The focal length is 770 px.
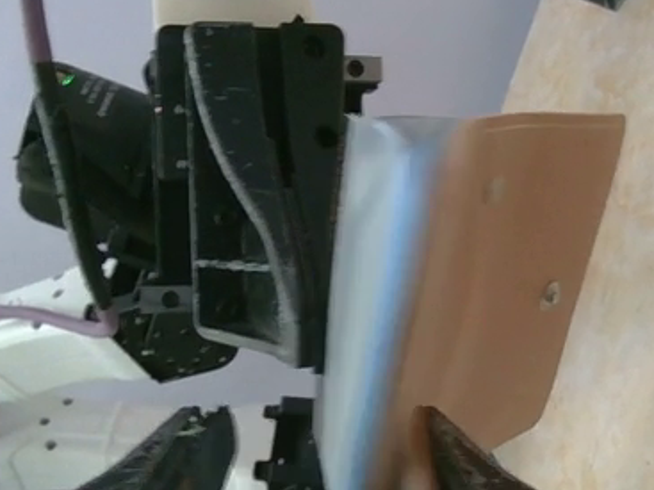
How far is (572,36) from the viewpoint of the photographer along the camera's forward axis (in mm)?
623

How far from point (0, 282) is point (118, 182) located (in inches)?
20.48

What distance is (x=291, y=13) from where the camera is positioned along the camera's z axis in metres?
0.285

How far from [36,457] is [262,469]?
0.150 meters

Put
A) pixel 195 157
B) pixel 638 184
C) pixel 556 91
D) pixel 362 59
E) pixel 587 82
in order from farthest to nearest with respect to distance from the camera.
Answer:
pixel 556 91
pixel 587 82
pixel 638 184
pixel 362 59
pixel 195 157

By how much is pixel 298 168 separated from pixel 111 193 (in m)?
0.132

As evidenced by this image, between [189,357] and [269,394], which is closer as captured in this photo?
[189,357]

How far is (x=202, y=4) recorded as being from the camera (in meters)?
0.274

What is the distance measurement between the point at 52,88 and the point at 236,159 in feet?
0.434

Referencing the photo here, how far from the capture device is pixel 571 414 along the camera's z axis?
453 millimetres

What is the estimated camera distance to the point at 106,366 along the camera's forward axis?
0.408 m

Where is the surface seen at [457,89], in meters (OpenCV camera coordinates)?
(0.131, -0.155, 0.792)

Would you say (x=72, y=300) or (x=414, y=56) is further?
(x=414, y=56)

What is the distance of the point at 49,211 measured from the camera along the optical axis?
358 mm

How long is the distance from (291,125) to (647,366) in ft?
0.853

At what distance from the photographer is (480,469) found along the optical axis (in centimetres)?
10.3

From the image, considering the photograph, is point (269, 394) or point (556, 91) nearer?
point (556, 91)

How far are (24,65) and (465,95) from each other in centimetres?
43.0

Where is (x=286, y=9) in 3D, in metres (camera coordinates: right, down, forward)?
(-0.015, -0.084, 0.284)

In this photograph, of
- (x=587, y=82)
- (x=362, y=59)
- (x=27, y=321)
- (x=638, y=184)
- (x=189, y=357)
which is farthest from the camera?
(x=587, y=82)

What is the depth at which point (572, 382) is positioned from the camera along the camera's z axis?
46.3cm

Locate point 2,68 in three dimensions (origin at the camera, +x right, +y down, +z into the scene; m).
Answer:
(-0.307, -0.166, 0.743)

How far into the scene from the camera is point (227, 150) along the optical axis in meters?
0.221
